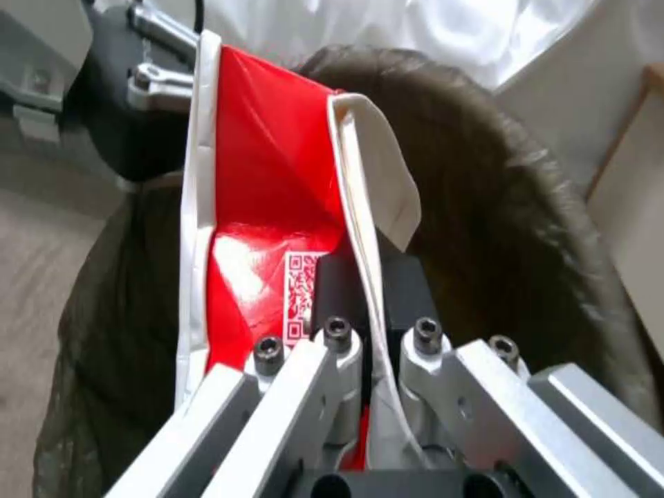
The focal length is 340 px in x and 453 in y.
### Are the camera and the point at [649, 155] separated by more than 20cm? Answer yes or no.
Yes

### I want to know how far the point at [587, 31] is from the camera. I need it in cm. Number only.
39.7

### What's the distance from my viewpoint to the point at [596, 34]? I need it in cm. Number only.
39.9

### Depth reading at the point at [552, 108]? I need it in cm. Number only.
44.2

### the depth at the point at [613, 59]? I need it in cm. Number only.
41.0

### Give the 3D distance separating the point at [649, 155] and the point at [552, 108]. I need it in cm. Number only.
11.3

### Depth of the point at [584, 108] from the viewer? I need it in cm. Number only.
43.9

